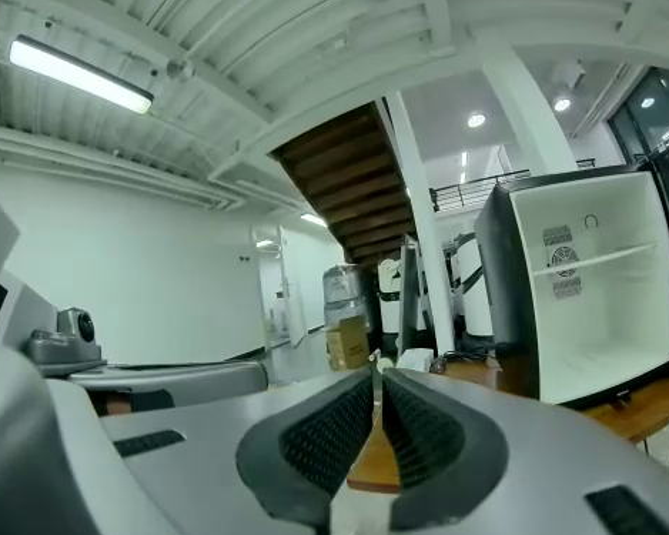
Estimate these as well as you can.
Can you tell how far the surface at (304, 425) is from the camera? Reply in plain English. The distance between the lens and the surface at (304, 425) is 6.4 cm.
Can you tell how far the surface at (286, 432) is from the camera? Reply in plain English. The distance between the lens and the surface at (286, 432) is 5.9 cm.
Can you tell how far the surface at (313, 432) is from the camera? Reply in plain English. The distance between the lens and the surface at (313, 432) is 6.7 cm.
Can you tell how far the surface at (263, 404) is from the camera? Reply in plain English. The distance between the lens and the surface at (263, 404) is 7.1 cm.
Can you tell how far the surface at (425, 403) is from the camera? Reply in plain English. The distance between the lens and the surface at (425, 403) is 6.5 cm.
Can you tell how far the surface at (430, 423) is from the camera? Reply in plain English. The distance between the lens and the surface at (430, 423) is 6.2 cm.
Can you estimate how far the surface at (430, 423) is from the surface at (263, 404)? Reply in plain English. A string stretched from the surface at (263, 404) to the surface at (430, 423) would measure 6.0 cm.
